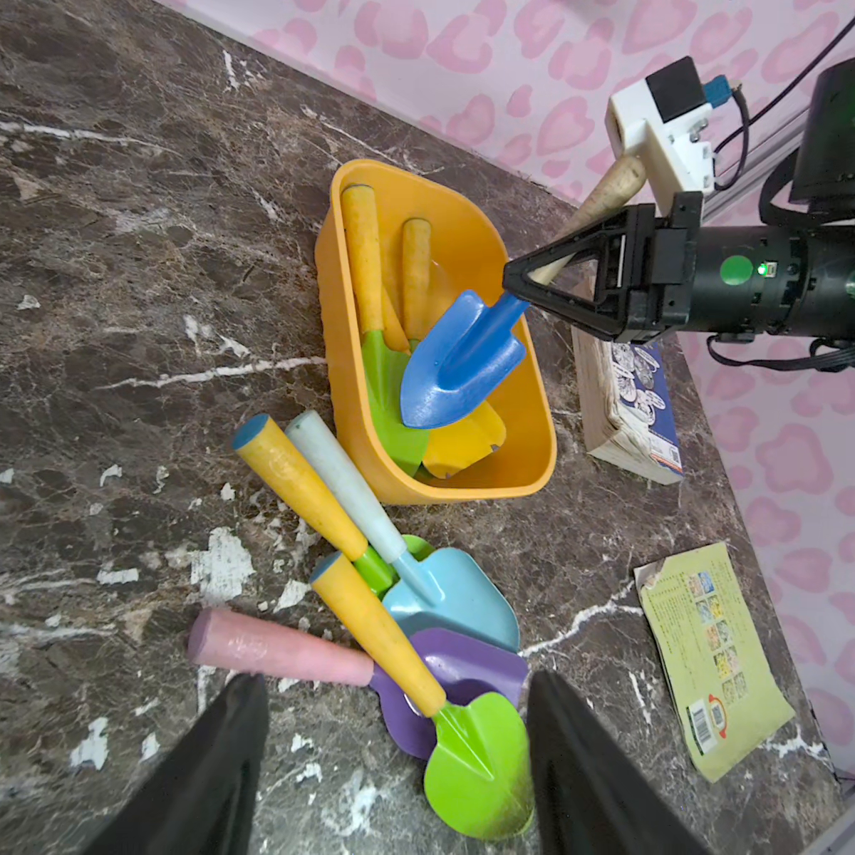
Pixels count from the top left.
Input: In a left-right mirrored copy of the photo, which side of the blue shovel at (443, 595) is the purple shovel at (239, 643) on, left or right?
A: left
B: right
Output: B: right
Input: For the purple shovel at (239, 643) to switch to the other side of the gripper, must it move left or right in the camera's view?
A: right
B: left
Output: A: right
